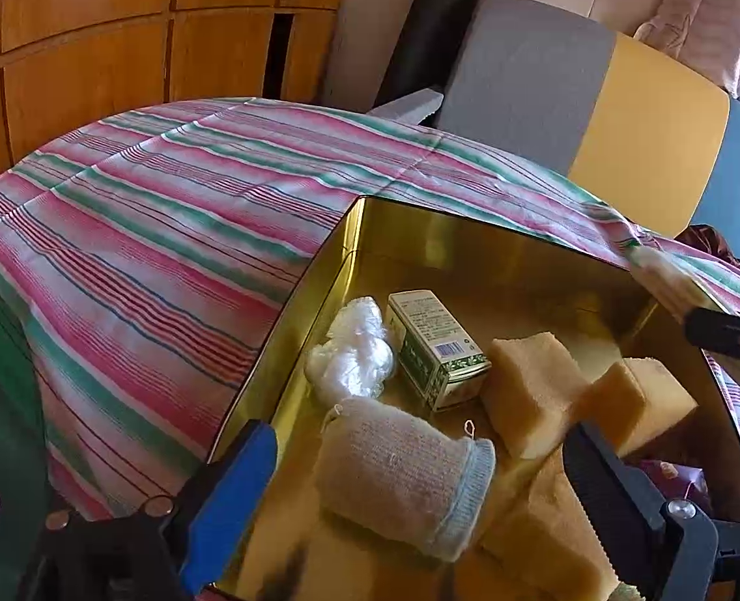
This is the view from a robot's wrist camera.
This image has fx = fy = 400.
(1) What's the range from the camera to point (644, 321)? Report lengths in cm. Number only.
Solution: 29
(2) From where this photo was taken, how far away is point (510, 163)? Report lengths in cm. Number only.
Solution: 51
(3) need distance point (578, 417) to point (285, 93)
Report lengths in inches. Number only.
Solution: 46
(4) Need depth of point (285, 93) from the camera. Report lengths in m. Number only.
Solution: 1.07
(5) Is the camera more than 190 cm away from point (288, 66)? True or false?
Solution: false
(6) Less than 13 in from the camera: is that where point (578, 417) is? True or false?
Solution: true
